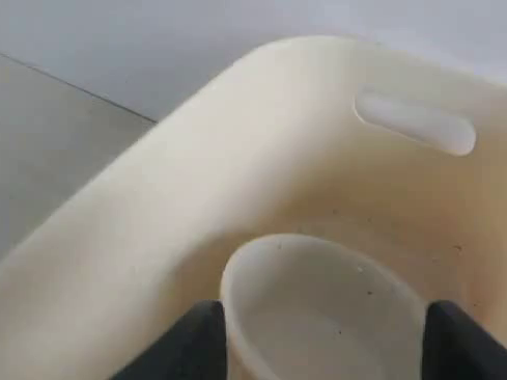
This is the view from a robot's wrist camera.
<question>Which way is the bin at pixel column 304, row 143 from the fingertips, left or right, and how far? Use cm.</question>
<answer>left by 1.1 cm</answer>
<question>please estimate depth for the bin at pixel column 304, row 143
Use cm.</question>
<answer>about 33.6 cm</answer>
